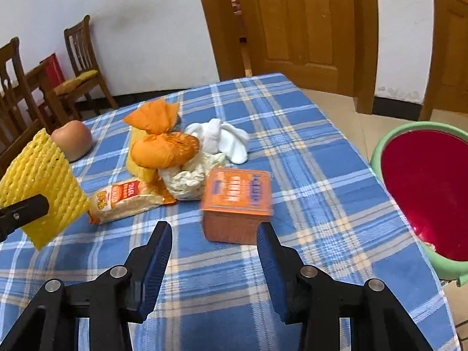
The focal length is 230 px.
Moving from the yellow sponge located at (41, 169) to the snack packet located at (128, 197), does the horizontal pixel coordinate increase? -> yes
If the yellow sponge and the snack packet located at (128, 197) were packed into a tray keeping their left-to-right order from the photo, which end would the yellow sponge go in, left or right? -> left
